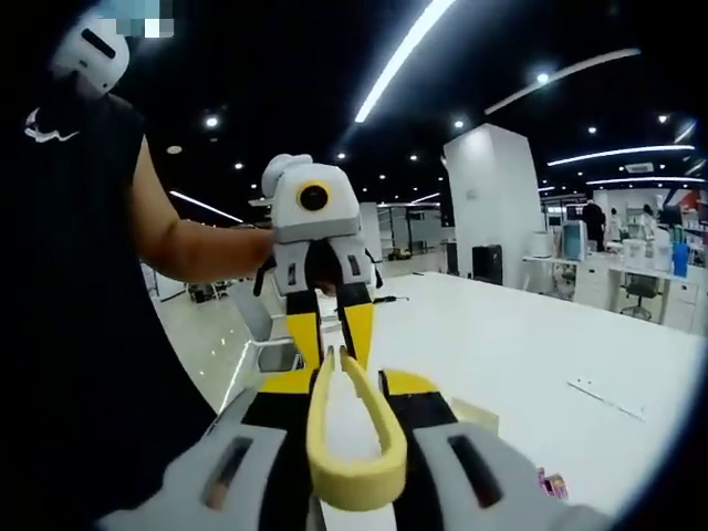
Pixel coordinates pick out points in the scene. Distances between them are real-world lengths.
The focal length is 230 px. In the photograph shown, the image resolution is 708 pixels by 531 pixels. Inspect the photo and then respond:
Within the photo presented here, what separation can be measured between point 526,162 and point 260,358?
154.39 inches

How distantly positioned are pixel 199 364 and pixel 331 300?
209.6cm

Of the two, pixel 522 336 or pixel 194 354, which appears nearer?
pixel 522 336

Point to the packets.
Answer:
(550, 483)

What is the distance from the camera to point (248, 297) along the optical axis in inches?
60.65

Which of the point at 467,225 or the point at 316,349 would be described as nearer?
the point at 316,349

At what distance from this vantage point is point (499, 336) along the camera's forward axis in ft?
2.117

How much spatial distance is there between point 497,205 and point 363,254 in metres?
3.021

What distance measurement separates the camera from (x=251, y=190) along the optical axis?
507.4 cm

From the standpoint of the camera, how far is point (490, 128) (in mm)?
2256

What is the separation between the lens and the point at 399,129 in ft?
9.949

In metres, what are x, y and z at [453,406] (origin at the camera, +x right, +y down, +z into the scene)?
(0.209, 0.279, 0.378)

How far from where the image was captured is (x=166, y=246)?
0.269 meters

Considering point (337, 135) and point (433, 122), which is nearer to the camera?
point (433, 122)

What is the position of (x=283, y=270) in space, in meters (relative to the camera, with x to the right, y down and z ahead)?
(-0.054, 0.002, 0.188)

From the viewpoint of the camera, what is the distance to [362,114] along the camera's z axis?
2.238 meters

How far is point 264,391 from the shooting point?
8.2 centimetres

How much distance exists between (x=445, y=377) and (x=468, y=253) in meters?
3.030
